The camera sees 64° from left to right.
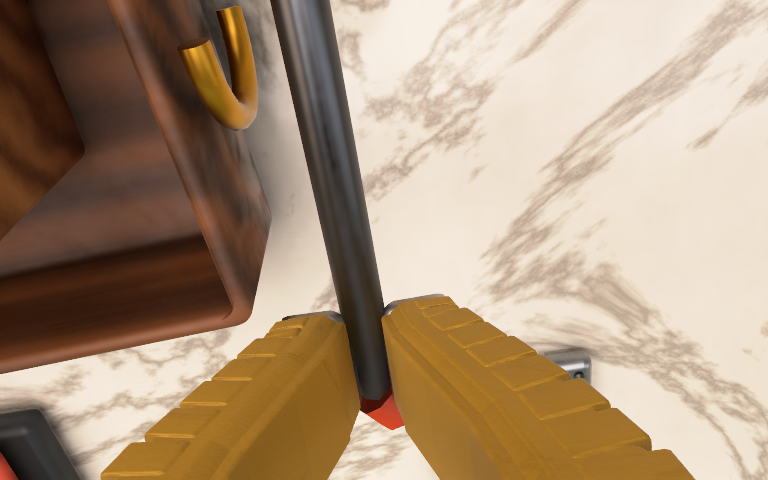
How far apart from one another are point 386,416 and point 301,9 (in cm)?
10.8

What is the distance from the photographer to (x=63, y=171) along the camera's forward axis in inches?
13.29

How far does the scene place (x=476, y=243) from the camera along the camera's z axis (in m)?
0.430

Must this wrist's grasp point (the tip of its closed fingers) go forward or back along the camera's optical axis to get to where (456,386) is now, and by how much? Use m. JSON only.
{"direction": "back", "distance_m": 0.050}

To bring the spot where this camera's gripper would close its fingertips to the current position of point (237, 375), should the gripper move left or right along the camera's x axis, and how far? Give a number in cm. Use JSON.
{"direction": "left", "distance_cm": 2.7}

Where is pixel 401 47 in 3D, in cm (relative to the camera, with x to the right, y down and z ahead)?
(1.0, -11.3, 36.1)

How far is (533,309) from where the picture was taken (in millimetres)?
461

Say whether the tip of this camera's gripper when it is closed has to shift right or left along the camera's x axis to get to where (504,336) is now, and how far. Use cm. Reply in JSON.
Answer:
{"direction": "right", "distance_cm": 2.9}

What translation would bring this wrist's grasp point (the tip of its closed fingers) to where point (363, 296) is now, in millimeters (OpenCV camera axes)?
(-2, -17, -12)

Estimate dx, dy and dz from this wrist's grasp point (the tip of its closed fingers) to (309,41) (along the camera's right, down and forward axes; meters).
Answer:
(-0.011, -0.071, -0.044)

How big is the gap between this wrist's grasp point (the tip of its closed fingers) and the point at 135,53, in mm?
166

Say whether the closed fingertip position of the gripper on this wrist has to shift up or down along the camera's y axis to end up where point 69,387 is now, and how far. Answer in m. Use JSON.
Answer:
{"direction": "down", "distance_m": 0.081}

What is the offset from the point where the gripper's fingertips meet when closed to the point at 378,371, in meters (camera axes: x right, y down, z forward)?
(0.002, 0.004, 0.000)

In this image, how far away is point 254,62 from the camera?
0.334 m

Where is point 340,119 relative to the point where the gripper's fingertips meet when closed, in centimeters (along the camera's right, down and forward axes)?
(-0.6, -5.7, -3.5)

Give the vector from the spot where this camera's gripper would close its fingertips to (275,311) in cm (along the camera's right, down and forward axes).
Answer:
(-7.5, 2.1, 28.3)

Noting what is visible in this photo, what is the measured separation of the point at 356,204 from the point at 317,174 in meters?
0.012

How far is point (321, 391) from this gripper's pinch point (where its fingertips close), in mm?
30

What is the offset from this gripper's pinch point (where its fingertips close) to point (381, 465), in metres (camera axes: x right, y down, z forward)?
(0.001, 0.164, 0.369)
